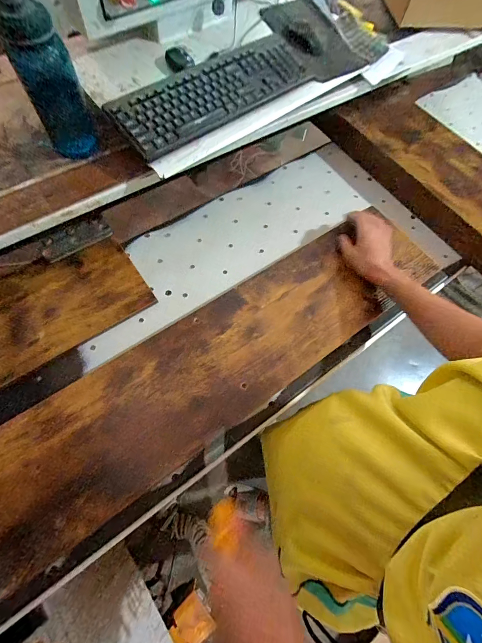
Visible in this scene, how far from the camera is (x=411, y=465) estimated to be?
294mm

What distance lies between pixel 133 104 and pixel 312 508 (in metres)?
0.721

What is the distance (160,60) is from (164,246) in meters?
0.354

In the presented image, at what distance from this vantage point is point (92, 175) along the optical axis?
559 mm

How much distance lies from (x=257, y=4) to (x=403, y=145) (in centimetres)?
44.4

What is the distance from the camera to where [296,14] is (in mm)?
670

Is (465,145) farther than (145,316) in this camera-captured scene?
Yes

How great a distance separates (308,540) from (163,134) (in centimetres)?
68.9

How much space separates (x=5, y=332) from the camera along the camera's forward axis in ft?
1.831

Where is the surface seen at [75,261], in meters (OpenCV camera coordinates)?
(-0.329, -0.119, 0.618)

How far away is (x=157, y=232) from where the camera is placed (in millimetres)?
684

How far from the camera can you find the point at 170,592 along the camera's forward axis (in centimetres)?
111.4

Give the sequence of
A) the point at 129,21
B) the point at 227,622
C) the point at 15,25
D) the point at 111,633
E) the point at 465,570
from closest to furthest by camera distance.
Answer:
the point at 465,570
the point at 15,25
the point at 129,21
the point at 111,633
the point at 227,622

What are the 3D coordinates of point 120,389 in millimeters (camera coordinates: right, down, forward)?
(-205, 116, 528)

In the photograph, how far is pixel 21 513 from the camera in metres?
0.453

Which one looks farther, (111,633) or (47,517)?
(111,633)

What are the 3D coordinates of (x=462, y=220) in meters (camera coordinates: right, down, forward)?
(0.478, -0.218, 0.671)

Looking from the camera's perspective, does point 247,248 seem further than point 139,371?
Yes

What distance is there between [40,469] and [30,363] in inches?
7.11

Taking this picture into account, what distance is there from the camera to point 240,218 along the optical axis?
71.9cm

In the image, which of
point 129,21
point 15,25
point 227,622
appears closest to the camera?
point 15,25

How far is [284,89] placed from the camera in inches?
25.07

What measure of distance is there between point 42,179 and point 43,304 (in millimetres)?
223
